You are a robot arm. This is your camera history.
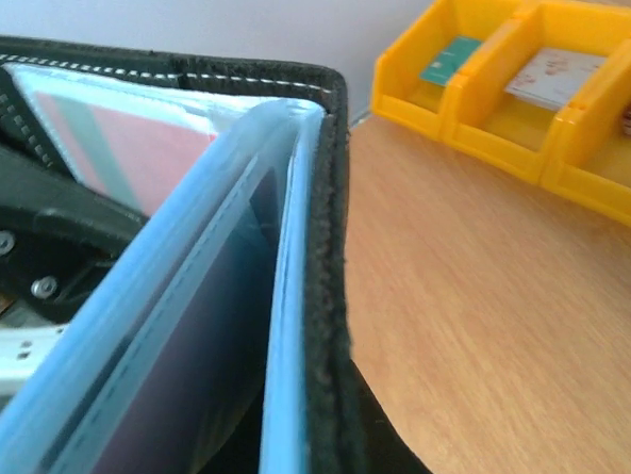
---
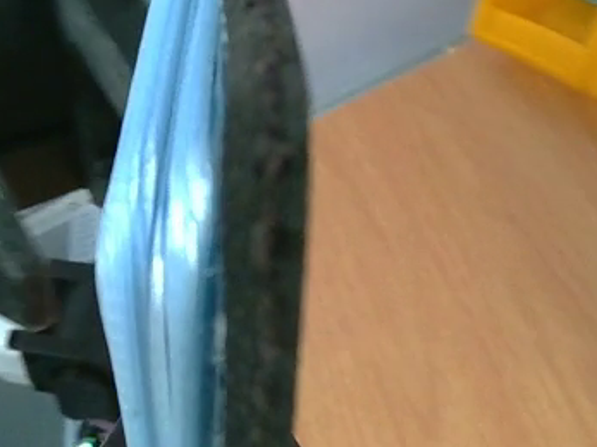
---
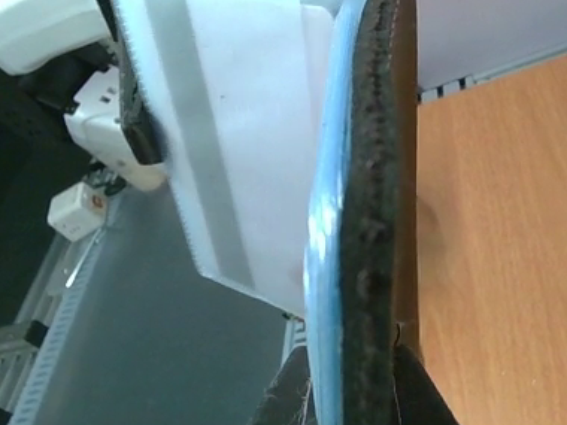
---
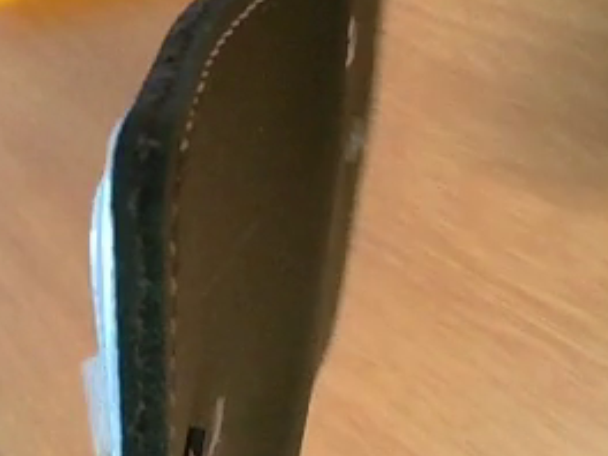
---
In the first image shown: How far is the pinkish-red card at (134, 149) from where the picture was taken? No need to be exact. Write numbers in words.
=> Nine centimetres.
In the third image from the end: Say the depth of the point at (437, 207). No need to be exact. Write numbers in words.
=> Fifty-two centimetres.
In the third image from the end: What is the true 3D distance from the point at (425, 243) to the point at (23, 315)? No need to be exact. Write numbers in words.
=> Forty-two centimetres.
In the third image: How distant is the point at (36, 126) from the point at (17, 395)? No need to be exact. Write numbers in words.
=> Forty-one centimetres.
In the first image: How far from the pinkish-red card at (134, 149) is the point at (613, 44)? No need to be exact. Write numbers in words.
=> Fifty centimetres.
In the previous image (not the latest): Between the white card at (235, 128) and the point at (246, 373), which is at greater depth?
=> The point at (246, 373).
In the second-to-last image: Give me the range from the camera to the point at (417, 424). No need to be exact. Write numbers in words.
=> Seven centimetres.
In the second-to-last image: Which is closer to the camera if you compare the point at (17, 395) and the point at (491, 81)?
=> The point at (491, 81).
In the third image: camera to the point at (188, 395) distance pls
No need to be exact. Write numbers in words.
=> Sixty-two centimetres.
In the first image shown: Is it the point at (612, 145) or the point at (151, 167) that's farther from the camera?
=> The point at (612, 145).
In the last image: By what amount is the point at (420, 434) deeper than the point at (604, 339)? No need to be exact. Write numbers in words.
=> Four centimetres.
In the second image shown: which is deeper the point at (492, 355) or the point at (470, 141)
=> The point at (470, 141).
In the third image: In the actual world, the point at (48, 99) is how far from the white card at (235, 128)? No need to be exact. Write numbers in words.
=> Thirty-nine centimetres.
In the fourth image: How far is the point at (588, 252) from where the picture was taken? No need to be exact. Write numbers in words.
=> Twenty-three centimetres.
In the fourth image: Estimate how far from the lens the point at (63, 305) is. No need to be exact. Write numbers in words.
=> Forty-seven centimetres.
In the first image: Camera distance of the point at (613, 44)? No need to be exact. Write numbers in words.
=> Forty-one centimetres.
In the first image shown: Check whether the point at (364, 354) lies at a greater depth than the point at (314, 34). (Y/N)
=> N.
